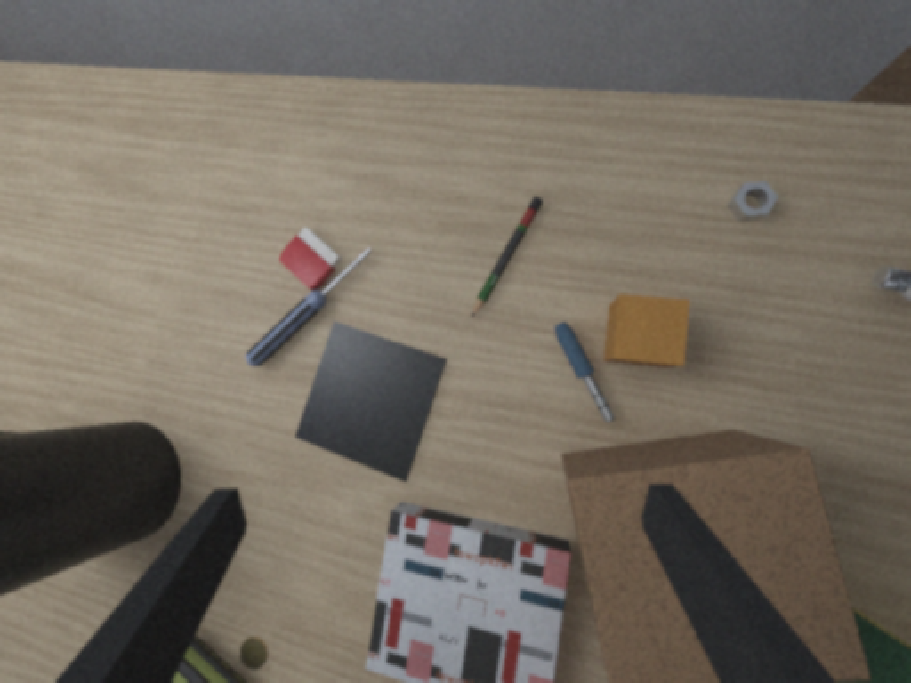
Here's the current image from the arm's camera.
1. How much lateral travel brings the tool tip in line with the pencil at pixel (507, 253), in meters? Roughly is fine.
0.04 meters right
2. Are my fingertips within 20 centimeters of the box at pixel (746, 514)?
yes
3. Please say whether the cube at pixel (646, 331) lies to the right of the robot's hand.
yes
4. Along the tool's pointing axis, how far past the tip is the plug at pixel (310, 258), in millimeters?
213 millimeters
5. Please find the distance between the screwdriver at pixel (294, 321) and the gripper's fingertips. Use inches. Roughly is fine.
9 inches
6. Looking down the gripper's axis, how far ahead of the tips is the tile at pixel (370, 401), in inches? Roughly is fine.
6 inches
